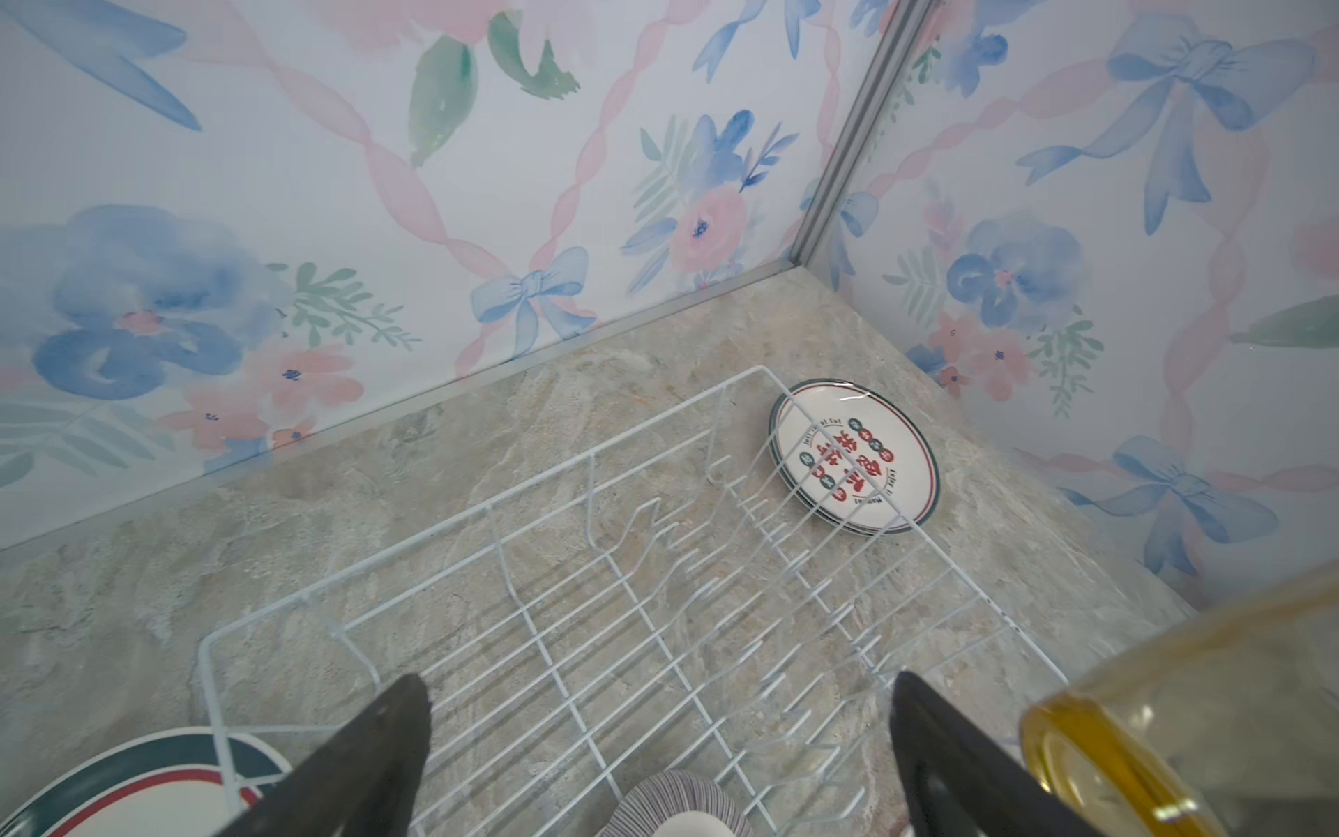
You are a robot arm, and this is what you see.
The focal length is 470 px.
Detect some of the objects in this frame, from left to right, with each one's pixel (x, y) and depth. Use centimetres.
white wire dish rack: [659, 596], 42.8 cm
white plate with red pattern: [844, 449], 42.8 cm

